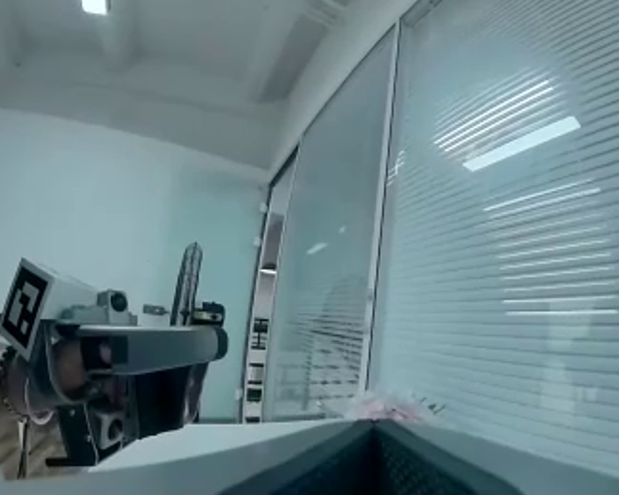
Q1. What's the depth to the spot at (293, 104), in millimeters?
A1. approx. 2343 mm

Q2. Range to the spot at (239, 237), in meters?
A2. approx. 2.471 m

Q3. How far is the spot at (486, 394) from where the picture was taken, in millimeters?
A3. approx. 408 mm

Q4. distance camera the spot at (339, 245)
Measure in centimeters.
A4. approx. 103.4 cm

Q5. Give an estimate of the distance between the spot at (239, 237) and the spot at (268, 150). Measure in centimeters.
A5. approx. 86.8 cm

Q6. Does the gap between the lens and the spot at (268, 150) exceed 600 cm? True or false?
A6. false

